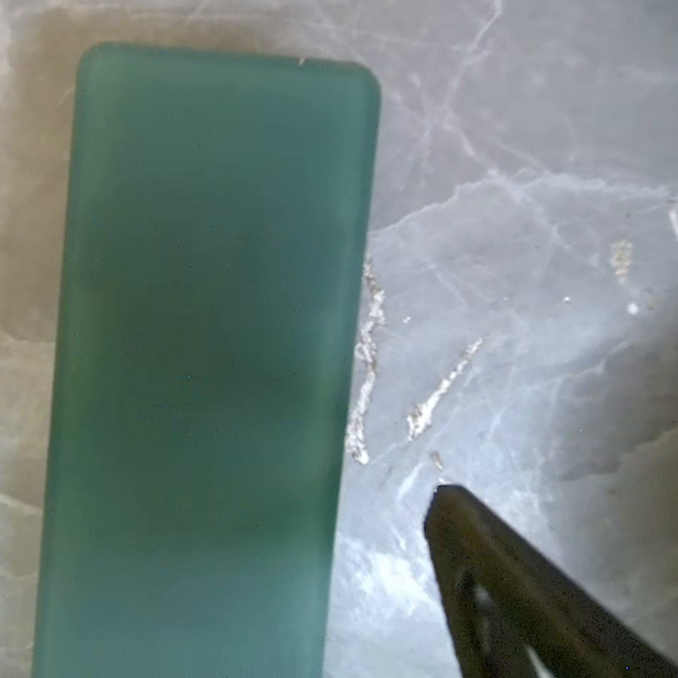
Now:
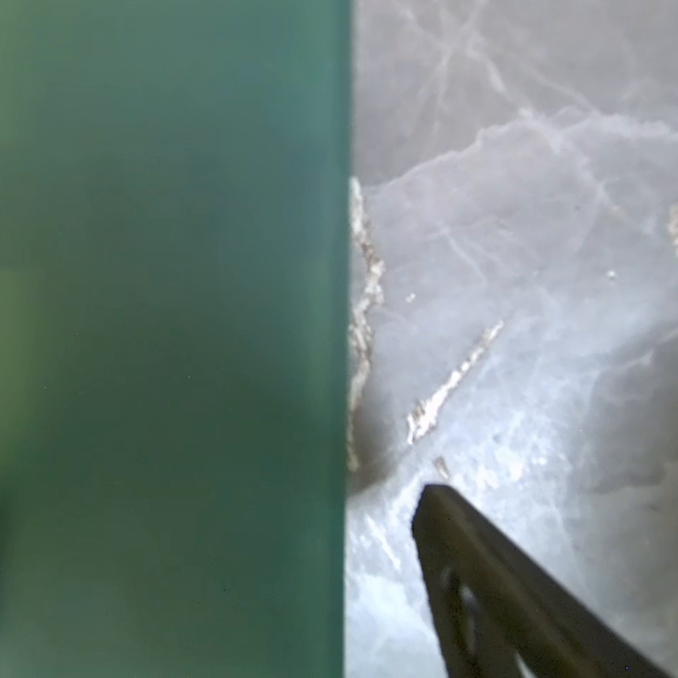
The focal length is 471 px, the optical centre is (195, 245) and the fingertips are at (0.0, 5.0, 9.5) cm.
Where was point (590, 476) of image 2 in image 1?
[559, 466]
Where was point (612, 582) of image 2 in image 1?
[583, 557]
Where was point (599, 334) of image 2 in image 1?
[560, 348]
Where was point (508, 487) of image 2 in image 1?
[492, 476]
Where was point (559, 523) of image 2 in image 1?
[535, 506]
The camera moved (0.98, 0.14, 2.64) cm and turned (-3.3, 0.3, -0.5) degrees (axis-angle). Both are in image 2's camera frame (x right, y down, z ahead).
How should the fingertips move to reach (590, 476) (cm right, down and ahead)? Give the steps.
In image 1: (559, 466)
Lens distortion: small
Corrected for the turn = (559, 466) rotated by (3.3, -0.3, 0.5) degrees = (544, 436)
Parallax in x = 544 - 590 = -46 px
Pixels from centre = 544 - 195 = 349 px
Depth = (focal length * move right - pixels from centre * move ahead) / parallax = (471 * 0.98 - 349 * 2.64) / (-46) = (461.58 - 921.36) / (-46) = -459.78 / (-46) = 10.0 cm
Right of the camera: about 8.4 cm
Down from the camera: about 4.6 cm
Offset = (right, down, depth) - fingertips = (8.4, 4.6, 10.0) - (0.0, 5.0, 9.5) = (8.4, -0.4, 0.5) cm
If I closed now, would that point be between the fingertips? no
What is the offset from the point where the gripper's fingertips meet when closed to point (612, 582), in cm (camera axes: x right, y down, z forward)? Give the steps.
In image 1: (583, 557)
Lens distortion: small
Corrected for the turn = (583, 557) rotated by (3.3, -0.3, 0.5) degrees = (563, 521)
Parallax in y = 521 - 582 = -61 px
Pixels from centre = 521 - 245 = 276 px
Depth = (focal length * move down - pixels from centre * move ahead) / parallax = (471 * 0.14 - 276 * 2.64) / (-61) = (65.94 - 728.64) / (-61) = -662.7 / (-61) = 10.9 cm
Right of the camera: about 9.7 cm
Down from the camera: about 7.4 cm
Offset = (right, down, depth) - fingertips = (9.7, 7.4, 10.9) - (0.0, 5.0, 9.5) = (9.7, 2.4, 1.4) cm
If I closed now, would that point be between the fingertips? no
